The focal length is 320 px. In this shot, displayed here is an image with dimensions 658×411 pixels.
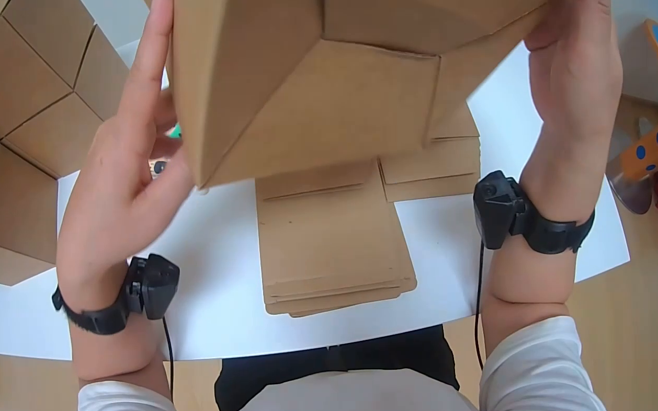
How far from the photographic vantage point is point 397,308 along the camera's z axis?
0.339 metres

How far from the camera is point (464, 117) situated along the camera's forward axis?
0.401 m

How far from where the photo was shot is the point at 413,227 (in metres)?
0.371

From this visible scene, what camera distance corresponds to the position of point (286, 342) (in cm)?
32.4

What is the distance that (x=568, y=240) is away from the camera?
7.59 inches

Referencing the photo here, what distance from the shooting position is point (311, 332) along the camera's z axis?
32.7cm

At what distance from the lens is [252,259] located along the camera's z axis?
0.352 meters

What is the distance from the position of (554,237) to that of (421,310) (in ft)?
0.604

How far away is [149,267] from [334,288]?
195mm

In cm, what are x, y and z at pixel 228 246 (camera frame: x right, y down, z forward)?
(-11.6, 4.7, 35.9)

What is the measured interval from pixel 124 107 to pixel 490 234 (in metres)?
0.267

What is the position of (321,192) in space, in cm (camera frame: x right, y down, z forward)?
(-0.8, -1.5, 38.2)

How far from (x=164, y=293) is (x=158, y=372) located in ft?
0.444

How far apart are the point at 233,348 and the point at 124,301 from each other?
154 mm

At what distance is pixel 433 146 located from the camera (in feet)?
1.303

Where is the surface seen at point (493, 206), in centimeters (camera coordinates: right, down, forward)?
(12.0, -0.2, 21.4)

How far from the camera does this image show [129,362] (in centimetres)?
24.2
